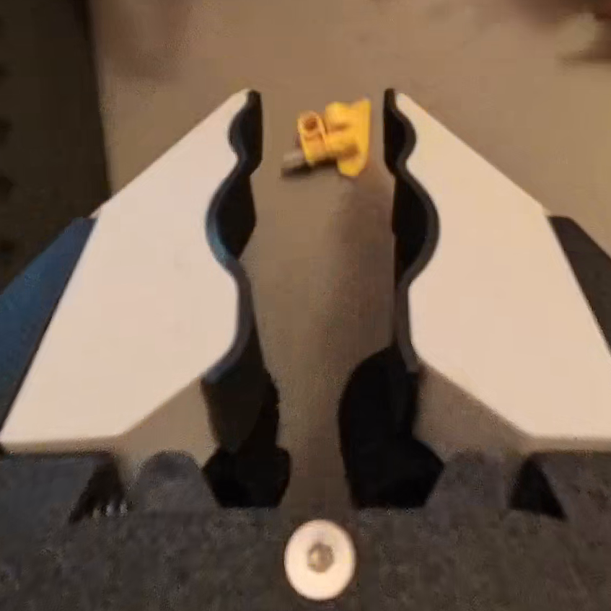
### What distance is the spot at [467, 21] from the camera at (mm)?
Approximately 160 millimeters

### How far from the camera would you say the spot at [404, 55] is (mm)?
Approximately 166 millimeters

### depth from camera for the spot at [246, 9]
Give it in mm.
Approximately 185 millimeters

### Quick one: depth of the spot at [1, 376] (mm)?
Approximately 76 millimeters

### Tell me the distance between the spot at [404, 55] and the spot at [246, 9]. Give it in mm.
Approximately 61 millimeters

